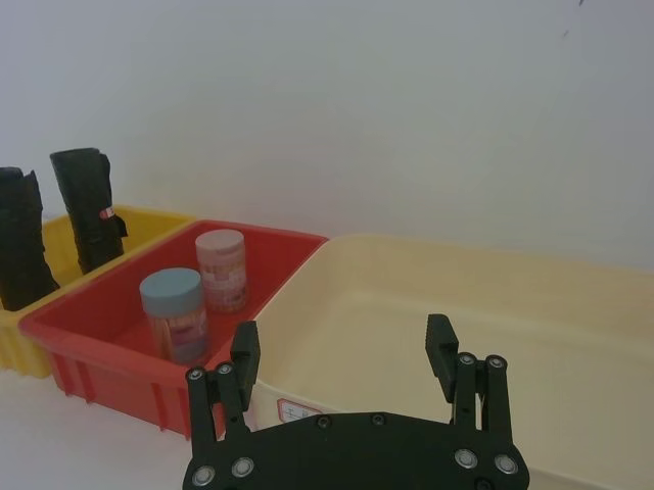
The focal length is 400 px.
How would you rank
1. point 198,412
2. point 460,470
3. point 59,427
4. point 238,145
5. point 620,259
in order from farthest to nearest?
point 238,145 → point 620,259 → point 59,427 → point 198,412 → point 460,470

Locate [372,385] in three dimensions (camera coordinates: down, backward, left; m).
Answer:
(0.119, -0.339, -0.038)

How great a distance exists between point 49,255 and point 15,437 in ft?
0.89

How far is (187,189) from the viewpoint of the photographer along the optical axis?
1.901 feet

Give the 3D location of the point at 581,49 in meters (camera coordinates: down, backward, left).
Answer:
(-0.181, -0.368, -0.235)

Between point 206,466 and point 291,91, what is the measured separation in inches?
17.37

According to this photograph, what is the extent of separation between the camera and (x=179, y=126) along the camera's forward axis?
0.54 meters

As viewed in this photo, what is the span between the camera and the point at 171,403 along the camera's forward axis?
0.28 m

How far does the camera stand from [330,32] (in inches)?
17.11

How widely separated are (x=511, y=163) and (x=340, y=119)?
19.4cm

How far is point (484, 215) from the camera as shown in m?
0.45

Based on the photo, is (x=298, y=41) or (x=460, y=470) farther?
(x=298, y=41)

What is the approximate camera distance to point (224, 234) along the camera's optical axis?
1.392 feet

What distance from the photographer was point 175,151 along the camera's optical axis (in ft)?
1.84

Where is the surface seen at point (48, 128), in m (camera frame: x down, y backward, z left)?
(-0.185, -0.628, 0.441)

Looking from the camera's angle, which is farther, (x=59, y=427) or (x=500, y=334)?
(x=500, y=334)

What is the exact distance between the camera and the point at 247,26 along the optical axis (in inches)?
18.17

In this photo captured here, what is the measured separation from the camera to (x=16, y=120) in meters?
0.65

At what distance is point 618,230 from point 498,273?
137mm

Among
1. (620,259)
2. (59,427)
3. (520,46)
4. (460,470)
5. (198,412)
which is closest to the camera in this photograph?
(460,470)

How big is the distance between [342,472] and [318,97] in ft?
1.42

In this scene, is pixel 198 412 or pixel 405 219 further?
pixel 405 219

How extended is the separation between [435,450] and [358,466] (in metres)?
0.02
